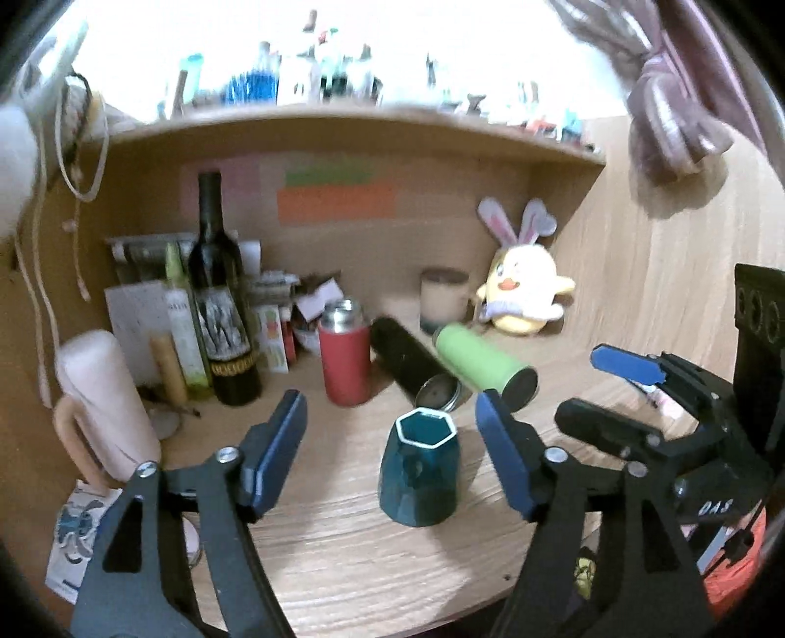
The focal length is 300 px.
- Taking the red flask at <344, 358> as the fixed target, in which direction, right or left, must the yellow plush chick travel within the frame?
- Left
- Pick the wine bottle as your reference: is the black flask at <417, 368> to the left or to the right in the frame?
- Right
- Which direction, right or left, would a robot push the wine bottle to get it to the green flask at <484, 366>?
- Right
